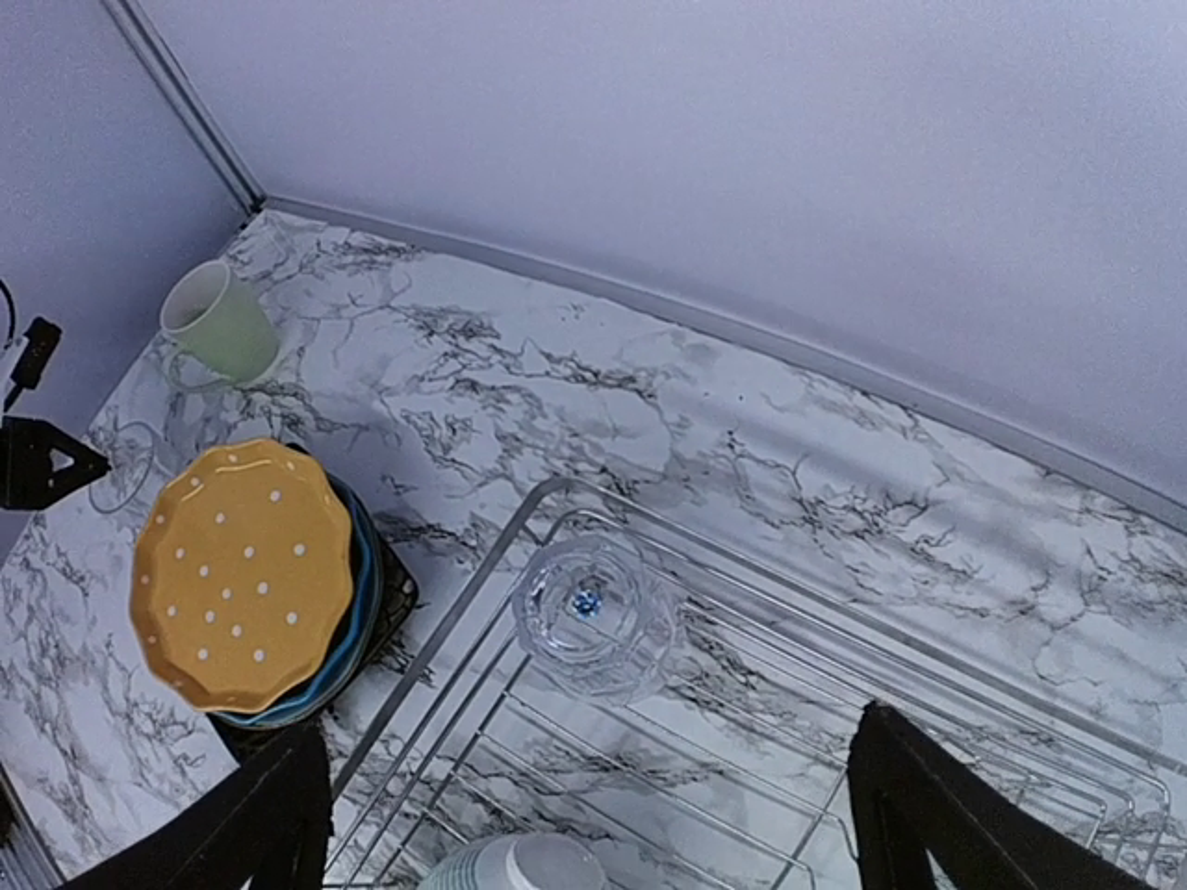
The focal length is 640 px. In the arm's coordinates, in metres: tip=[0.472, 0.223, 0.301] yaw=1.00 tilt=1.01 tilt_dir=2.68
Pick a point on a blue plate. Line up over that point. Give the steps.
Blue plate: pixel (344, 659)
Spot straight below the gripper: (670, 773)
Offset right in the image ≈ -0.196 m
Offset up in the image ≈ 0.065 m
Image right, in the arm's axes = (cos(yaw), sin(yaw)) = (cos(1.00), sin(1.00)) = (0.540, 0.841)
Image up, in the arm's axes = (-sin(yaw), cos(yaw)) = (-0.841, 0.540)
Move = offset right · image right + offset up · image up = -0.196 · (0.540, 0.841) + 0.065 · (-0.841, 0.540) = (-0.161, -0.130) m
Target = tip + move = (0.472, 0.223) + (-0.161, -0.130) = (0.311, 0.093) m
Distance to move = √((-0.161)² + (-0.130)²) = 0.207 m
Lined up to begin with (within 0.02 m)? 0.207 ≥ 0.02, so no
